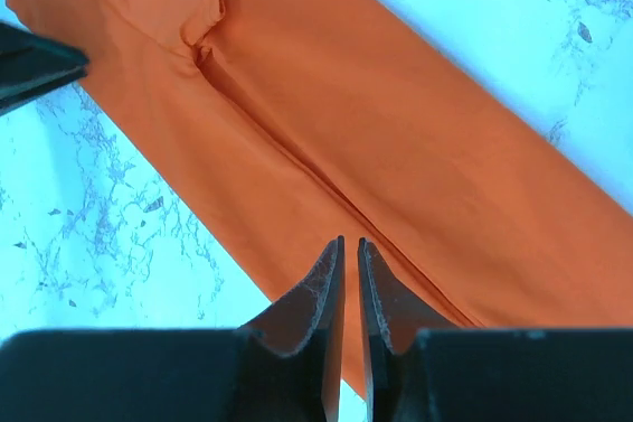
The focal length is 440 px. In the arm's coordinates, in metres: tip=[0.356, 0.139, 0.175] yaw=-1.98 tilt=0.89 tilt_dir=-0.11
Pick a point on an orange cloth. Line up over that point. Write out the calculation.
Orange cloth: at (302, 119)
Where the gripper would land: (434, 214)
Error right in the picture: about -0.095 m
Error up in the picture: about 0.069 m
Picture right, in the arm's axes = (cos(yaw), sin(yaw)) = (cos(-1.98), sin(-1.98)) = (-0.398, -0.917)
Picture up, in the arm's axes = (-sin(yaw), cos(yaw)) = (0.917, -0.398)
Move = error right * picture right + error up * picture up = -0.095 * (-0.398, -0.917) + 0.069 * (0.917, -0.398) = (0.101, 0.060) m
Target = tip + move = (0.356, 0.139) + (0.101, 0.060) = (0.457, 0.199) m
Length of the move = sqrt(0.101^2 + 0.060^2) = 0.117 m
Lined up already (within 0.02 m)? 0.117 >= 0.02, so no
